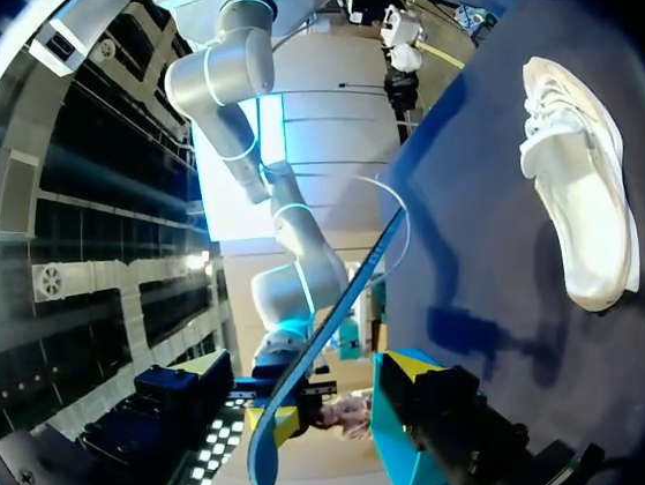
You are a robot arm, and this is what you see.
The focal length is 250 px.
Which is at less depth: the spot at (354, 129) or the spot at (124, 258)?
spot at (354, 129)

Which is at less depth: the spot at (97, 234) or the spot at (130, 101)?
spot at (97, 234)

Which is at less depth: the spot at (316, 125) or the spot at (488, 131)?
spot at (488, 131)

